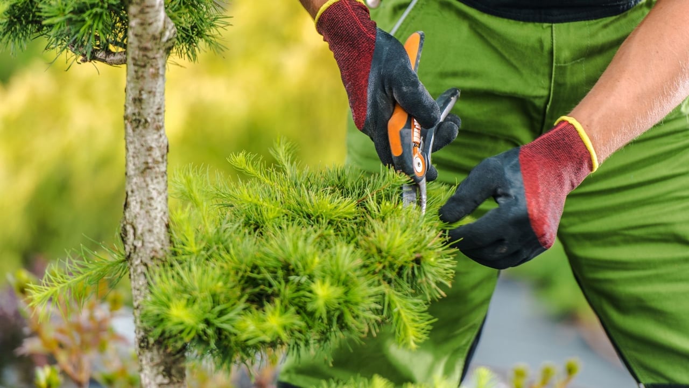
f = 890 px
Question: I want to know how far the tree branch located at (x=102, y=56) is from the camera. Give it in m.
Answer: ~0.890 m.

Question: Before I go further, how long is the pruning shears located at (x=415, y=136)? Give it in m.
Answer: ~0.191 m.

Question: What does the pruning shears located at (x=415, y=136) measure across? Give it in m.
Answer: ~0.050 m.

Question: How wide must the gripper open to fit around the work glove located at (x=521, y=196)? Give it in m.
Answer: ~0.112 m.

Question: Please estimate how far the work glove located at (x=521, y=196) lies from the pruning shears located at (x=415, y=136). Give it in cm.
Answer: ~13.4 cm.

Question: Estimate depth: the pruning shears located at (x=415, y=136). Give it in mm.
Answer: ~990 mm.

